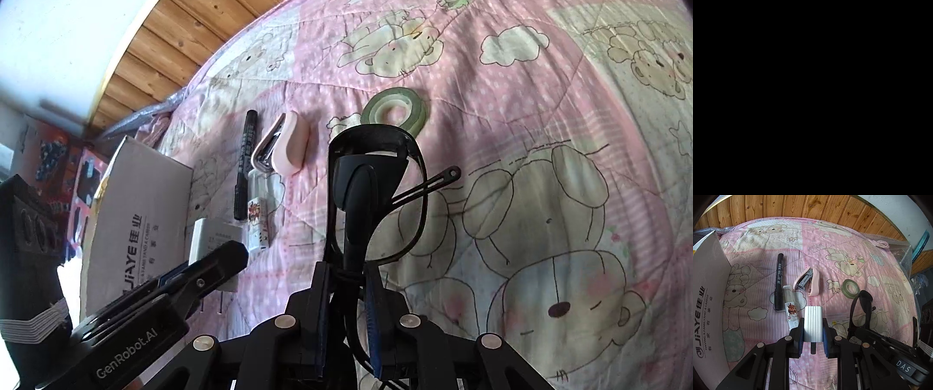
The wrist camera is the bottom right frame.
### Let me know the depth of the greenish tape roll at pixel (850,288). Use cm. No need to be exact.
about 20cm

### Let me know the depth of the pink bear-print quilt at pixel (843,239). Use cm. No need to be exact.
about 31cm

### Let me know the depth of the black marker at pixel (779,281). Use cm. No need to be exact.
about 16cm

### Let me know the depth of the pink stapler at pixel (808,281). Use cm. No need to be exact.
about 18cm

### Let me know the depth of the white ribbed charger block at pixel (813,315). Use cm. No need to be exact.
about 10cm

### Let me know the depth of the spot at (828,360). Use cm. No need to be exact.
about 13cm

